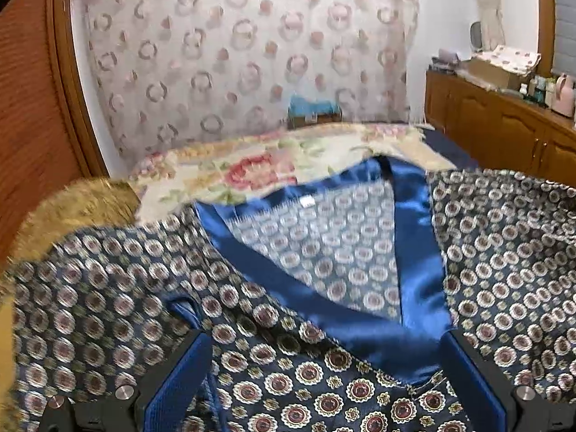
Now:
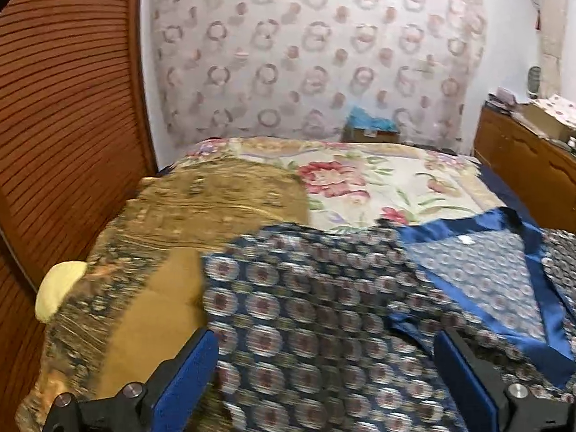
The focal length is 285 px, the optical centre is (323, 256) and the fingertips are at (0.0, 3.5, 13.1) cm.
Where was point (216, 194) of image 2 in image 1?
[54, 215]
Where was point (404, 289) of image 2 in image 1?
[188, 268]
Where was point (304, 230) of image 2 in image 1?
[100, 229]
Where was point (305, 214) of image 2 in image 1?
[113, 216]
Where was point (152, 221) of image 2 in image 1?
[25, 247]
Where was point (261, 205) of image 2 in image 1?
[76, 216]
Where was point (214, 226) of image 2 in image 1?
[47, 242]
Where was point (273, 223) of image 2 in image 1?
[75, 230]
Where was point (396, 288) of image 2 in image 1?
[182, 268]
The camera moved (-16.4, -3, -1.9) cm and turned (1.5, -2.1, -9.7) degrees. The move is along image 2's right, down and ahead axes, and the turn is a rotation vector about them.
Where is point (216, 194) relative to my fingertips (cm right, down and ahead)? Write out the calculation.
Match in image 1: (54, 215)
Lens distortion: too large to triangulate
Depth by eye ~ 21.8 cm
Right of the camera ~ -8.8 cm
Down from the camera ~ -5.1 cm
From the fingertips = (right, down, depth) - fingertips = (-8.8, -5.1, 21.8) - (0.0, 3.5, 13.1) = (-8.8, -8.6, 8.7) cm
Would closing now pinch that exact spot? no
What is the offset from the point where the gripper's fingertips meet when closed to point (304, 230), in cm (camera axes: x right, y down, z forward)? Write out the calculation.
Match in image 1: (100, 229)
Lens distortion: too large to triangulate
Depth by eye ~ 21.2 cm
Right of the camera = (x - centre x) * depth / focal length = (304 - 323) * 21.2 / 285 = -1.4 cm
Down from the camera = (y - centre y) * depth / focal length = (230 - 256) * 21.2 / 285 = -1.9 cm
From the fingertips = (right, down, depth) - fingertips = (-1.4, -1.9, 21.2) - (0.0, 3.5, 13.1) = (-1.4, -5.4, 8.1) cm
Would closing now pinch that exact spot? no
